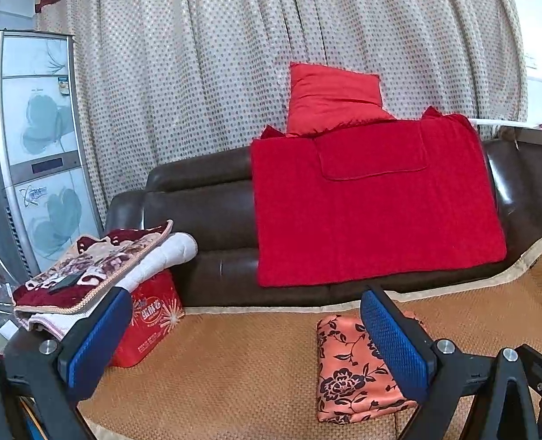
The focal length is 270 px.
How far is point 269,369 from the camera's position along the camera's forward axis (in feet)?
1.751

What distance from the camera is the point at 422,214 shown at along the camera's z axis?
770mm

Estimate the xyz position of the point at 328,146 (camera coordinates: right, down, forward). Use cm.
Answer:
(20.0, -24.9, 89.6)

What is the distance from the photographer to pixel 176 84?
3.485 feet

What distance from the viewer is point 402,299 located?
0.687 m

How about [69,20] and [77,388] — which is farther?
[69,20]

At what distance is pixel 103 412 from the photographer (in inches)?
15.46

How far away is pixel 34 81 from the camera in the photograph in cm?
76.3

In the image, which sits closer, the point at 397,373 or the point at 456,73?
the point at 397,373

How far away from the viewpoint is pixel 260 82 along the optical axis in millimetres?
1041

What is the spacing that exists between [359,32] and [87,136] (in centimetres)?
144.5

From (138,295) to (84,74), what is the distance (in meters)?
1.226

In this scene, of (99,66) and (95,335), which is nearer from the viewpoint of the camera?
(95,335)

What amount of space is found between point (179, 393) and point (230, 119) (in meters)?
1.019

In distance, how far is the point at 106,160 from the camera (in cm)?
119.6

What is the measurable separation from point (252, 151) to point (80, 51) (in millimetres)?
1160

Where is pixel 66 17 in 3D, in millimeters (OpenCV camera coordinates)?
(-1130, -1157, 875)

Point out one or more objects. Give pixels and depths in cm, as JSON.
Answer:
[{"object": "tall white appliance", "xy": [34, 146], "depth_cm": 81.8}]
